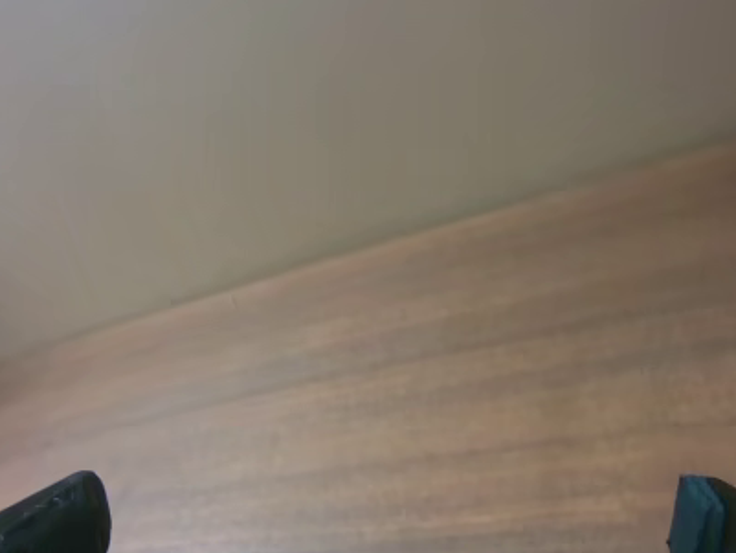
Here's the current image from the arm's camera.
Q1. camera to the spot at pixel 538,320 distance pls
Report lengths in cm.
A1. about 42.1 centimeters

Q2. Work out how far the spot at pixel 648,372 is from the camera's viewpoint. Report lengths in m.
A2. about 0.332 meters

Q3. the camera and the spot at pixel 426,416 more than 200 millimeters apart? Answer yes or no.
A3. yes

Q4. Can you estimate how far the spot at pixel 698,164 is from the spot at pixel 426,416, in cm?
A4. about 34.0 centimeters

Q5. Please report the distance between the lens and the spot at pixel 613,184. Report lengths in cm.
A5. about 54.6 centimeters

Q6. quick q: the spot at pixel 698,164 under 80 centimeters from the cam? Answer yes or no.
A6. yes

